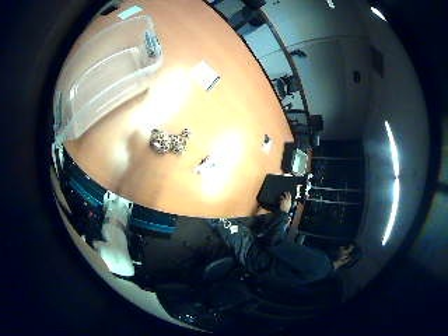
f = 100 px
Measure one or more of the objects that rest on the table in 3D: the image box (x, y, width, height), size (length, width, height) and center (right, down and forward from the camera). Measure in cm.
- leopard print plush toy: [150, 129, 21, 25]; [8.7, 7.1, 7.6]; [-25.2, -9.0, 36.7] cm

